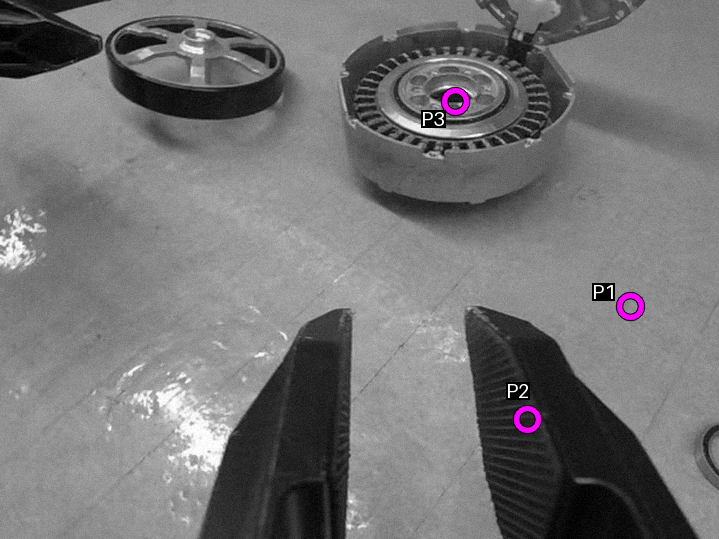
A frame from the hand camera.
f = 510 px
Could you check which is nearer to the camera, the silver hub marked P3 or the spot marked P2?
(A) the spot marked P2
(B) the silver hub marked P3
A
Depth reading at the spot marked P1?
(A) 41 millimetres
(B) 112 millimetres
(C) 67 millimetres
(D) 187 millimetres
D
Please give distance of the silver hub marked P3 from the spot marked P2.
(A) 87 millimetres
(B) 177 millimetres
B
